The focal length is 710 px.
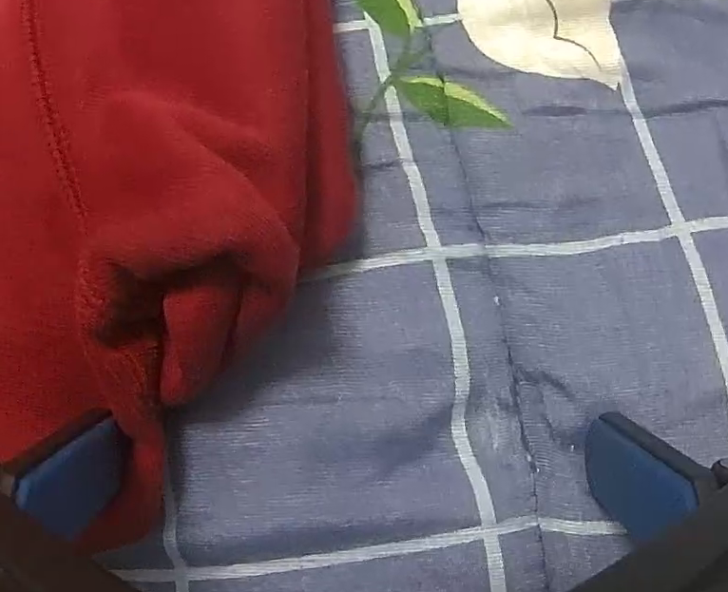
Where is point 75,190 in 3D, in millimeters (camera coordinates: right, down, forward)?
(-67, -24, 154)

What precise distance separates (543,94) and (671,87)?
0.119ft

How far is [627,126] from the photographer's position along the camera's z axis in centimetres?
17.3

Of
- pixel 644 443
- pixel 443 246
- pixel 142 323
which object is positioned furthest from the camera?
pixel 443 246

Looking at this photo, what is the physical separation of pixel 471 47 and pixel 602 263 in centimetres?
6.9

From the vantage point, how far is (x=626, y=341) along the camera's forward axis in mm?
158

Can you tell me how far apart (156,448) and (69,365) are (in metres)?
0.029

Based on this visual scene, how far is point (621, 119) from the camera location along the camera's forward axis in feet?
0.569

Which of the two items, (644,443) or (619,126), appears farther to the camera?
(619,126)

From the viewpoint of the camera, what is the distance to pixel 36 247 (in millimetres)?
154

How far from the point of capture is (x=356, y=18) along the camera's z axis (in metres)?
0.192

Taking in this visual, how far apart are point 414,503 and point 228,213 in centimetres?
7.6

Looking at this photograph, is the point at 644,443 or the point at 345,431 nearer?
the point at 644,443

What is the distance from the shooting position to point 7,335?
15.2 cm

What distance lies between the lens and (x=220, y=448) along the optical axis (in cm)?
16.5

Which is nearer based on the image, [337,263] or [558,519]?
[558,519]

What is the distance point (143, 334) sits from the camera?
5.84 inches

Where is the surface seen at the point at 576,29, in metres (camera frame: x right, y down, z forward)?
(0.060, -0.073, 0.182)

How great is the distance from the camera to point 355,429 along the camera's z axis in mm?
163

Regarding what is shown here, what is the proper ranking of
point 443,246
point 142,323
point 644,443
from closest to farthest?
1. point 644,443
2. point 142,323
3. point 443,246

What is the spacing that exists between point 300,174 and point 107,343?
0.057 meters

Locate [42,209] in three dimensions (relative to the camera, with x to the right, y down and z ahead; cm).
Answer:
(-7.6, -2.0, 15.5)

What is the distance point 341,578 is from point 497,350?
64 millimetres
